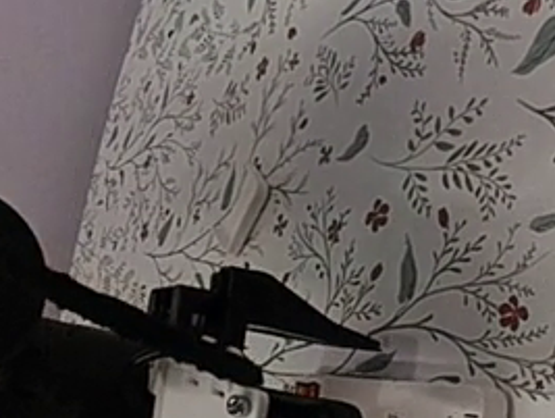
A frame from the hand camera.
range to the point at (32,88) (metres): 0.854
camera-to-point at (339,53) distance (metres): 0.423
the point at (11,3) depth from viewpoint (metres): 0.836
